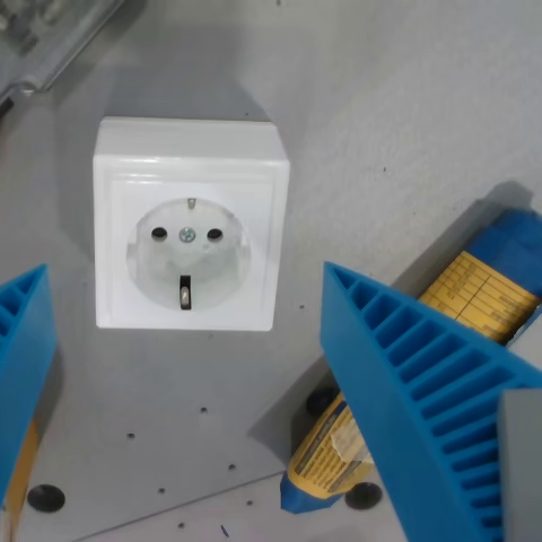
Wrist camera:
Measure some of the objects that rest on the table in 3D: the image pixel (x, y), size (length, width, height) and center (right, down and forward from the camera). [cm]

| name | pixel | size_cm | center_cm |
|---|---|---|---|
| white power socket | [190, 215] | [6.0, 6.0, 5.0] | [-3.0, -1.9, 23.7] |

